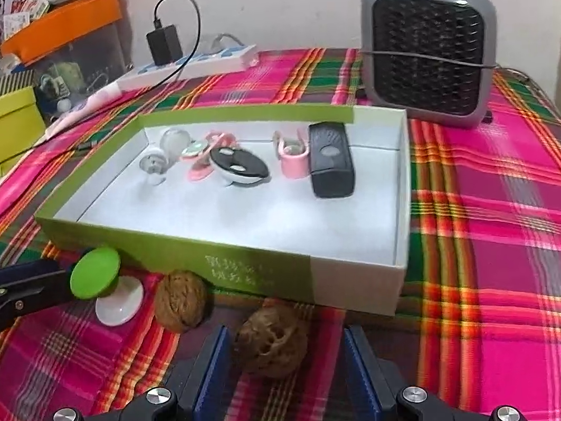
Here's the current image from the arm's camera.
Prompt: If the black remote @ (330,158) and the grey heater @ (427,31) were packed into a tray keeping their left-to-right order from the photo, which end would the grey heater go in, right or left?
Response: right

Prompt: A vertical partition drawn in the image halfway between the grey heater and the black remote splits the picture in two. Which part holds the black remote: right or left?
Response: left

